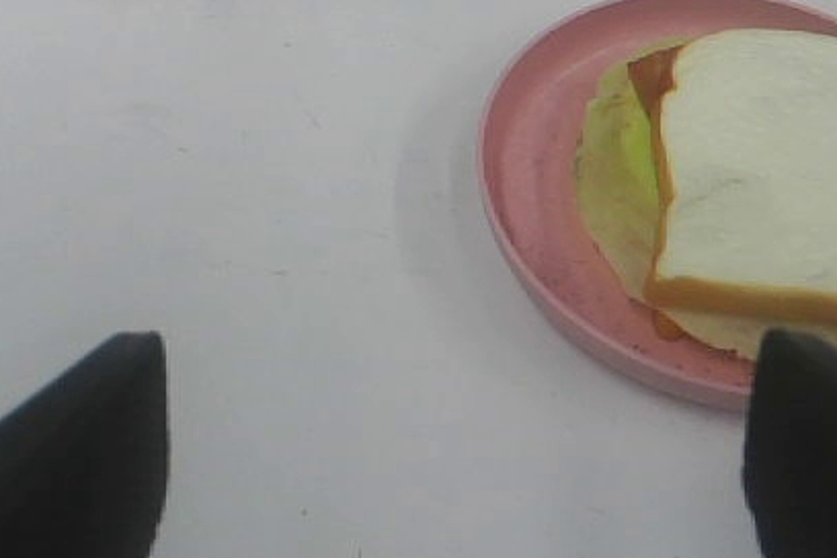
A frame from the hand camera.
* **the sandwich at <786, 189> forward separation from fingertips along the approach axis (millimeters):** 248
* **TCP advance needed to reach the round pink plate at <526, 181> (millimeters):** 303
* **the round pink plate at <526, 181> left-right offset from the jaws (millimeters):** right: 34
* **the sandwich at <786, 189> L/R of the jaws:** right
